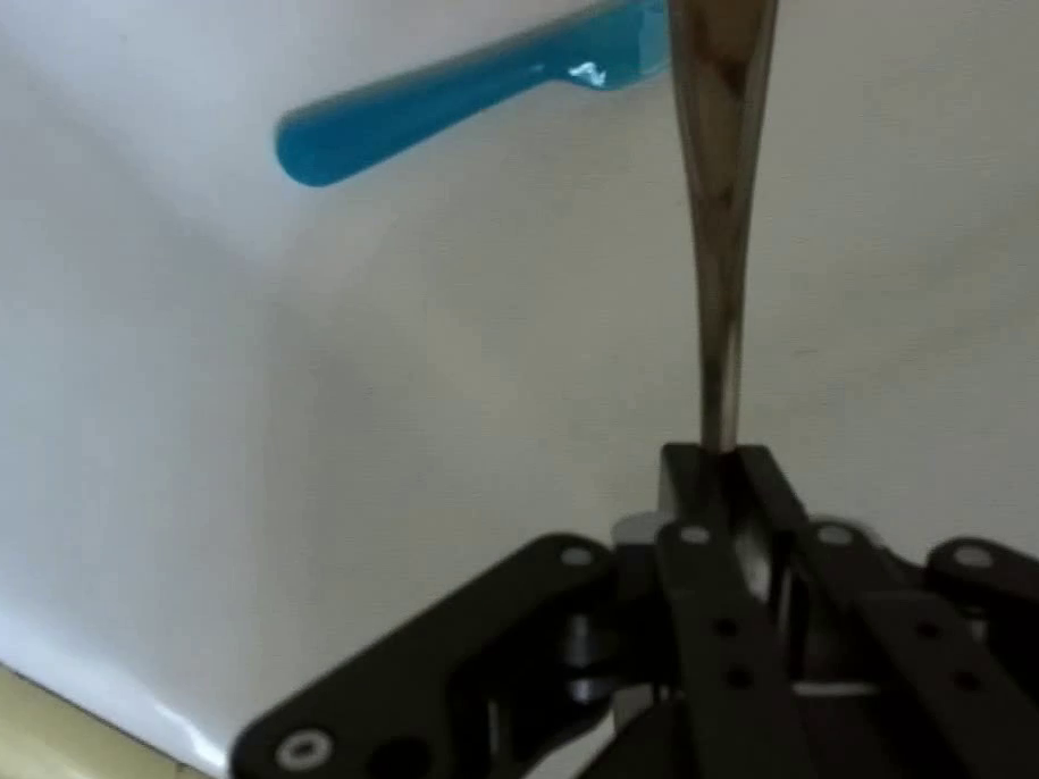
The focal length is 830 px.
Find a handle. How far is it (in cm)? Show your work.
Pixel: (354, 128)
Edges: (280, 160), (557, 58)
Size in pixels = √((557 - 280)² + (160 - 58)²) = 295 px
Physical size ≈ 9.3 cm
Distance from the camera = focal length × physical size / size in pixels = 830 × 9.3 / 295 = 26.2 cm
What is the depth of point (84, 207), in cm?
26.5
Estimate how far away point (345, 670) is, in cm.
9.6
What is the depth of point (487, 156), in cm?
26.8
